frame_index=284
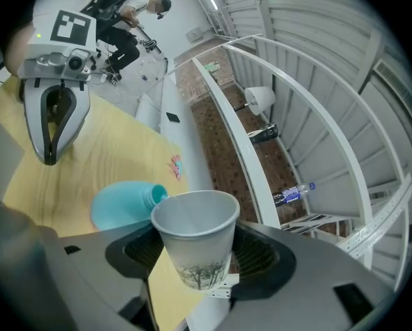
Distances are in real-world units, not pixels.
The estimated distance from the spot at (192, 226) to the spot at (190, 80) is 107.5 in.
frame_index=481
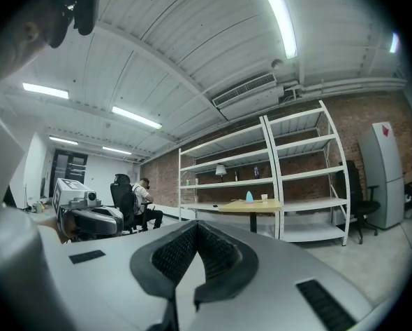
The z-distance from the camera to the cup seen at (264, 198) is 42.4 in.
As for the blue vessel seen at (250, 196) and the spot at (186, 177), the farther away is the spot at (186, 177).
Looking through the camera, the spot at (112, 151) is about 157.1 in away.
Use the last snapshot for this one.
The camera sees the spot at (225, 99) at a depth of 74.4 in.
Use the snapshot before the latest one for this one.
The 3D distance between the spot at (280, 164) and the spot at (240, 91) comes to 45.3 in.
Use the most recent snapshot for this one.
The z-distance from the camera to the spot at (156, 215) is 68.9 in.
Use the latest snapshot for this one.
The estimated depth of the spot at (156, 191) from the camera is 163.2 in.
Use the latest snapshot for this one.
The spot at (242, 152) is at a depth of 90.1 in.
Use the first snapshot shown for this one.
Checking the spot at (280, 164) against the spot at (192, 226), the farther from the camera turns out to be the spot at (280, 164).
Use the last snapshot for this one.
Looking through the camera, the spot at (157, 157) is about 178.8 in away.
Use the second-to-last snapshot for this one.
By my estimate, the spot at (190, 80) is 78.4 in from the camera.
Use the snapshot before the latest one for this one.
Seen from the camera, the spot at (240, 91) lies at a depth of 52.3 in.
